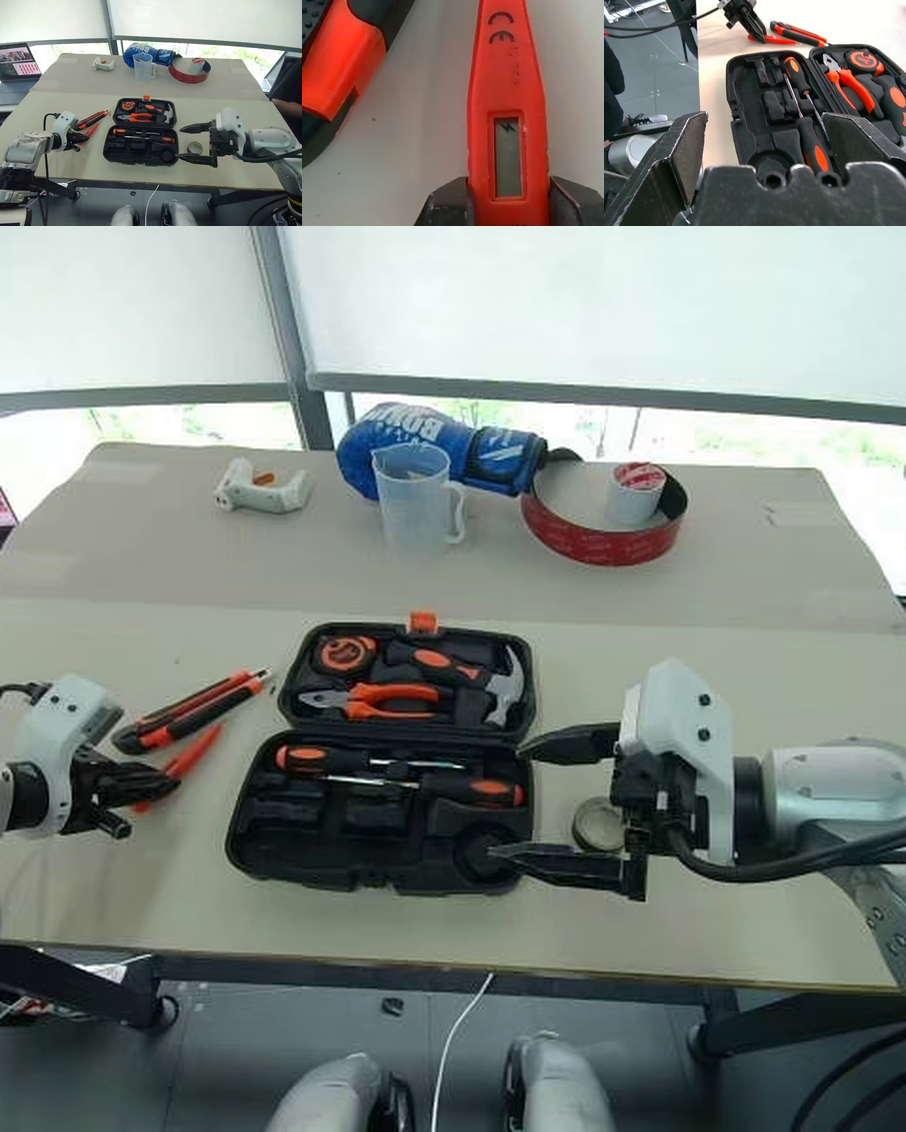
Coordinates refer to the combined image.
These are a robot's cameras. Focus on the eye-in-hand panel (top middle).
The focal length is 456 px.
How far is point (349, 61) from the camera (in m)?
0.093
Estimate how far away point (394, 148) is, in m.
0.103
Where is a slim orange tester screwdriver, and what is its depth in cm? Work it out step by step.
Pixel: (503, 123)
Endpoints: (468, 142), (546, 139)
Size in pixels = sqrt((546 - 468)^2 + (142 - 139)^2) = 78 px
Real size ≈ 1.6 cm
Depth = focal length * real size / size in pixels = 456 * 1.6 / 78 = 9.4 cm
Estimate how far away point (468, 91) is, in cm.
9.8
